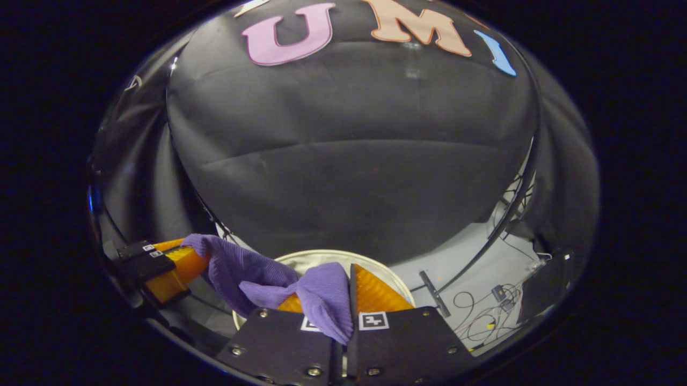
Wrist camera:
The camera is separated from the point at x=428, y=241 by 68.7 cm.
Between the point at x=415, y=216 and the point at x=267, y=139, the nearer to the camera turns out to be the point at x=267, y=139.
Weighing the point at x=318, y=201 against the point at x=423, y=105 for camera distance, the nearer is the point at x=423, y=105.
The point at x=474, y=209 has a depth from the camera of 56.5 cm.
The distance separating the point at x=318, y=201 and the point at x=474, y=209 is roughly 63.0 cm.
The estimated distance from the point at x=423, y=105 to the point at x=214, y=212 is 78.9 cm.
The camera sees the point at x=214, y=212 at a depth of 50.9 cm.
